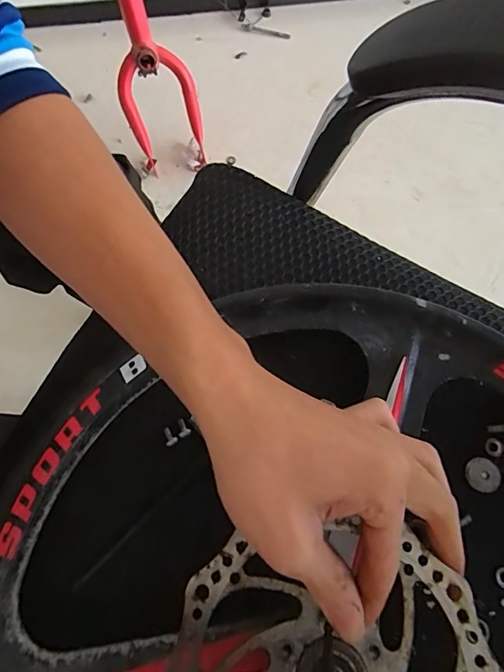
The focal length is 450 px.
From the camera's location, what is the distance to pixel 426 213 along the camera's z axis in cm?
85.7

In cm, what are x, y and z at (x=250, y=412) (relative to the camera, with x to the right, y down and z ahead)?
(-0.1, 3.2, 20.3)

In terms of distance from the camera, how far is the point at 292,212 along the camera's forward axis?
356 mm

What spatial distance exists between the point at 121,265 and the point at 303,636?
20.0 cm

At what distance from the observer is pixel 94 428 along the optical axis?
1.007ft

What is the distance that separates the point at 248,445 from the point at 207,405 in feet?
0.080

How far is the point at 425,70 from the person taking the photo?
18.3cm

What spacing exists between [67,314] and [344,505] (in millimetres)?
763

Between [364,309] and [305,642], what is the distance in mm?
187

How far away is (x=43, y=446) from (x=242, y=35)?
97.5 centimetres

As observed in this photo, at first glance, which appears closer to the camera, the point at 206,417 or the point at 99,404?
the point at 206,417

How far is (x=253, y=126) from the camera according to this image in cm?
92.7

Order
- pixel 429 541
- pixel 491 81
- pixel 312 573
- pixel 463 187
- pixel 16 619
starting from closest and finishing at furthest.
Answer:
pixel 491 81
pixel 312 573
pixel 429 541
pixel 16 619
pixel 463 187

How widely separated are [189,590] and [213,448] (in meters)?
0.091

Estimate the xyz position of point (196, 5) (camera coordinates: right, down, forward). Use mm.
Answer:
(-126, -737, 916)

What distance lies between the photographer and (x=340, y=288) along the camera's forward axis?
0.308 meters

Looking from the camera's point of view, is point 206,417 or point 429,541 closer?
point 206,417

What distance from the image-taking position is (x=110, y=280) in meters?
0.217

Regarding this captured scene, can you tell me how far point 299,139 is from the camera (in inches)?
35.92

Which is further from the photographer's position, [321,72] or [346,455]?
[321,72]

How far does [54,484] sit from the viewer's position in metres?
0.300

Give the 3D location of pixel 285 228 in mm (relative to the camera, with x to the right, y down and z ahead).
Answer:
(27, -87, 352)

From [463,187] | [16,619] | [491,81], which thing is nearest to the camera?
[491,81]
